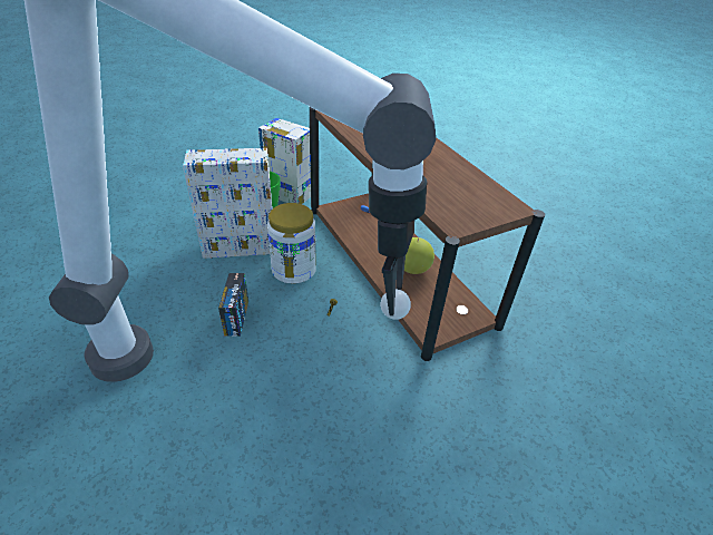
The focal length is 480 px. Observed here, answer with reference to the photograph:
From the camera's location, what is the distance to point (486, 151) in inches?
55.28

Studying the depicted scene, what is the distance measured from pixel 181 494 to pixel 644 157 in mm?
1480

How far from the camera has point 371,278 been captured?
0.940 metres

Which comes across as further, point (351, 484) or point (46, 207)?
point (46, 207)

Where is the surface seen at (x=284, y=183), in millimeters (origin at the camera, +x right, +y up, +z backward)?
(-168, 197, -1119)

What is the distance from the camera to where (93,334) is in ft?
2.330

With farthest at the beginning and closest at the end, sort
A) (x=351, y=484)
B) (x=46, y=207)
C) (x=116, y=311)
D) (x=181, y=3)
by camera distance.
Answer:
(x=46, y=207) > (x=116, y=311) > (x=351, y=484) > (x=181, y=3)

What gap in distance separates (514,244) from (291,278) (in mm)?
506

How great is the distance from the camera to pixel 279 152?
1072 mm

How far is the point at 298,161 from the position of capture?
106.6cm

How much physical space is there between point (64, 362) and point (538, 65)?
2.019 meters

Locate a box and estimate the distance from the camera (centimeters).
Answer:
(289, 157), 106.6 centimeters

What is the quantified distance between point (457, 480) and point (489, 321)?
30.3 cm

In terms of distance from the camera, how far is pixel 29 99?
5.012 ft

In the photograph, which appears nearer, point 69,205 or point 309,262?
point 69,205

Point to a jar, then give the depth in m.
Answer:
(292,242), 0.868 m

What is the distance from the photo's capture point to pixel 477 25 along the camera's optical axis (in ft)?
8.018

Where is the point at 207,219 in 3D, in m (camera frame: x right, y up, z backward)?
(-0.288, 0.094, -0.926)

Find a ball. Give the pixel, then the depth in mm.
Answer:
(399, 305), 660 mm

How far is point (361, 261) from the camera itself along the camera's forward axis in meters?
0.977
